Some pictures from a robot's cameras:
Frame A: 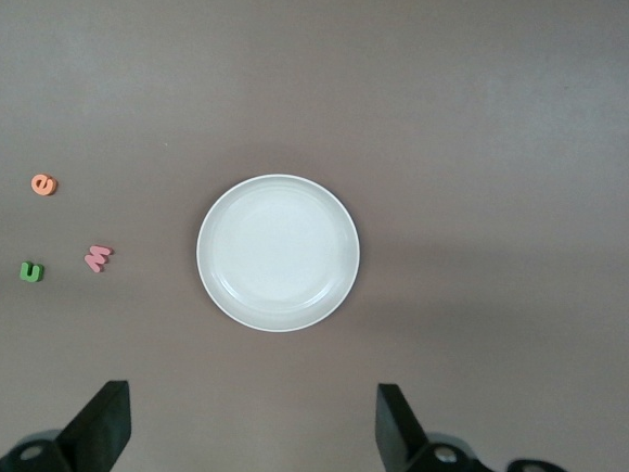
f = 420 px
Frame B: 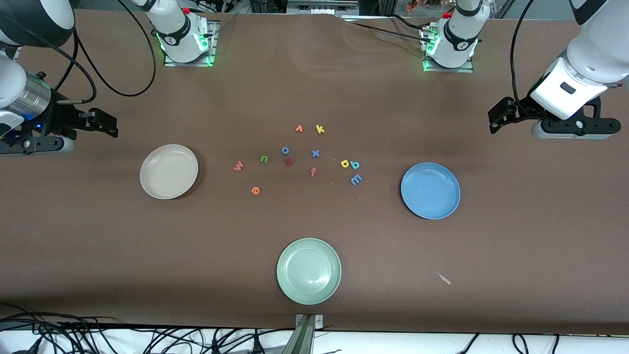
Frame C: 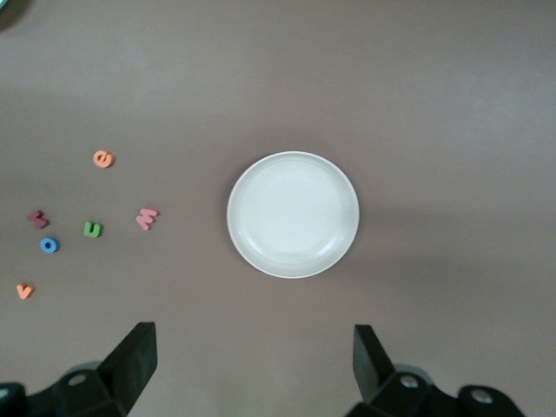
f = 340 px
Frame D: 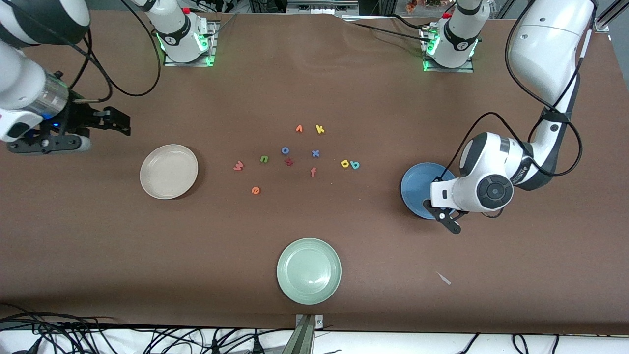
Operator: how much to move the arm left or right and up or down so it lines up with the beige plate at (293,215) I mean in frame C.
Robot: 0.035 metres to the right, 0.009 metres up
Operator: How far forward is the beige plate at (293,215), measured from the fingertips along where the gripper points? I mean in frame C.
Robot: 0.368 metres
